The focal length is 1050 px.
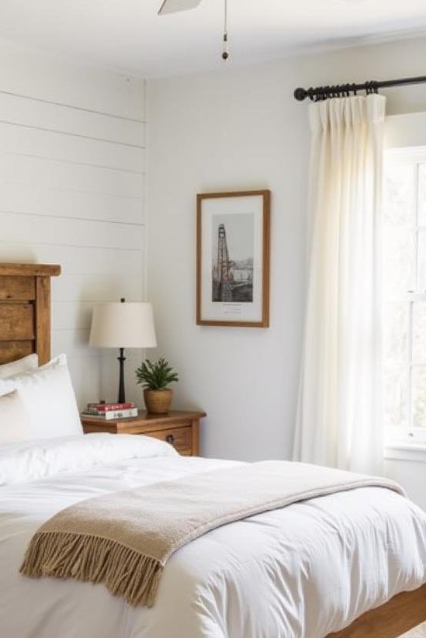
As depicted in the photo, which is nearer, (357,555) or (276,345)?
(357,555)

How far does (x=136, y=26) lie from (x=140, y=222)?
1362 mm

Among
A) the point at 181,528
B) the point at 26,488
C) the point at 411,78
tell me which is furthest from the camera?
the point at 411,78

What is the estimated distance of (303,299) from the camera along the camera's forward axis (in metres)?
5.31

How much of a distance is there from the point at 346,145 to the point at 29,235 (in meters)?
1.60

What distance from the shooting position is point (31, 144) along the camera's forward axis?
17.1ft

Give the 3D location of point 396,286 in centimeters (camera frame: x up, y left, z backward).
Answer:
(15, -89, -513)

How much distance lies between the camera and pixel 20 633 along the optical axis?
2.83m

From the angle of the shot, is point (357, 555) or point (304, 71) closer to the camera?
point (357, 555)

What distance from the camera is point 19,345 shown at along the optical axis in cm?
503

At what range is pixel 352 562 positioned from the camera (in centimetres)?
320

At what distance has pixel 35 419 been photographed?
4.40 m

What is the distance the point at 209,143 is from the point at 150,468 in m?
2.33

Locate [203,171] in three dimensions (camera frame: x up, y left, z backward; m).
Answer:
(0.79, 0.05, -5.70)

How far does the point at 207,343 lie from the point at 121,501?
2.66 meters

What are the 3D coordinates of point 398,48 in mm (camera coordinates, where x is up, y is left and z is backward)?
(1261, -864, -5014)

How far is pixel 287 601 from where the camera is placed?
286cm

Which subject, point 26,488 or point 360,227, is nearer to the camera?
point 26,488

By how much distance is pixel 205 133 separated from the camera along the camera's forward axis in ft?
18.7

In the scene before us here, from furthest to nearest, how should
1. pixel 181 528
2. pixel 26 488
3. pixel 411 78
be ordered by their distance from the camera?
pixel 411 78
pixel 26 488
pixel 181 528

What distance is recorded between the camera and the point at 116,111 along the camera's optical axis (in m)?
5.73

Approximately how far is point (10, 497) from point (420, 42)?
9.61ft

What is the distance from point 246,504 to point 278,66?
9.65ft
